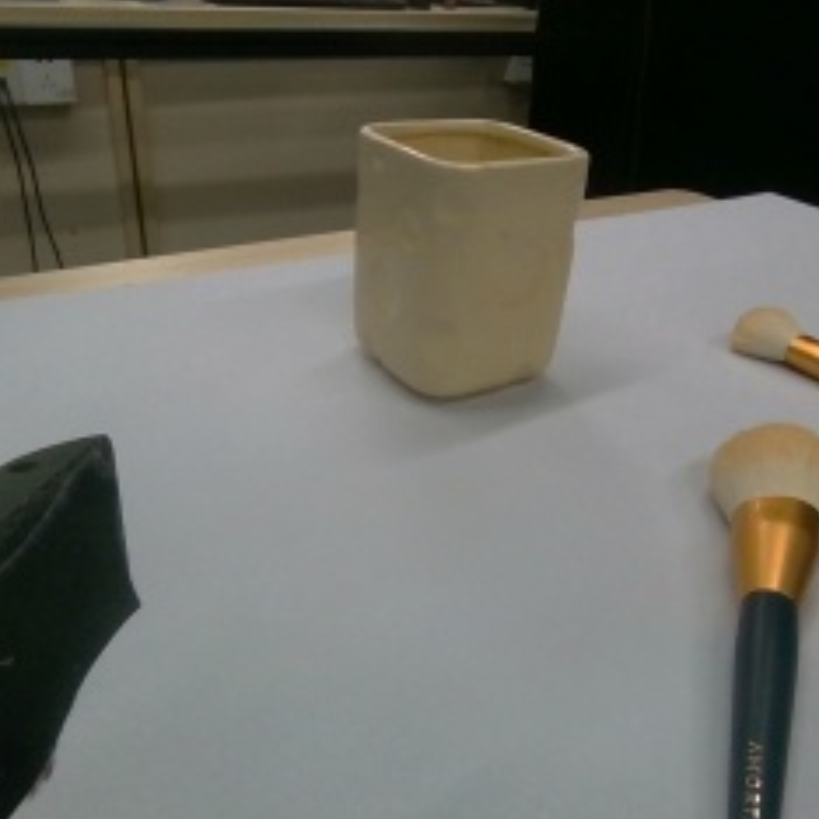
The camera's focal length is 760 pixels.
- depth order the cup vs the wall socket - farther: The wall socket.
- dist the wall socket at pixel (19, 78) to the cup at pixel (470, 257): 1.260 m.
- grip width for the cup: 0.097 m.
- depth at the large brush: 0.236 m.
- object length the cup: 0.136 m.
